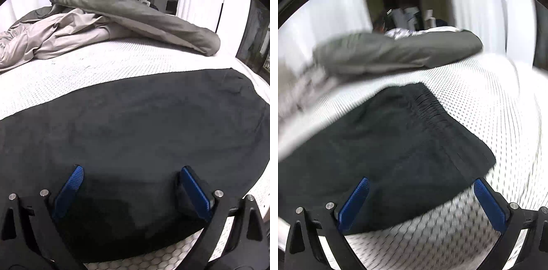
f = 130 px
distance the point at 342,121 and the point at 339,126
(Unit: centimetres)

~1.5 cm.

please estimate depth for the point at 381,106
(Unit: centimetres)

~23.1 cm.

Give me the range from the camera to the point at 342,121. (Unit: centimetres)

~24.9 cm.

Distance of the point at 514,222 from the lens? (Unit: centimetres)

~3.9 cm.

Estimate the real-world distance between the point at 381,106 and the point at 514,222. (Unit: centimetres)

~24.5 cm.

Find which of the point at 339,126 and the point at 492,194 lies farther from the camera.

The point at 339,126.

What's the camera's distance to the point at 390,102? (Unit: centimetres)

~23.0 cm.

